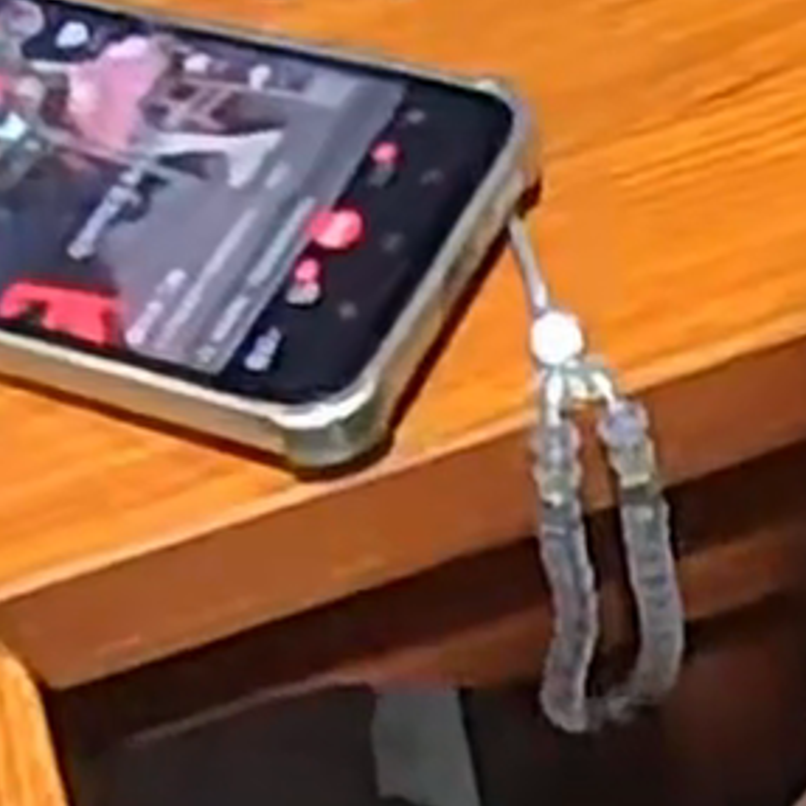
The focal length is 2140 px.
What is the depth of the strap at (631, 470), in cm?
39.0
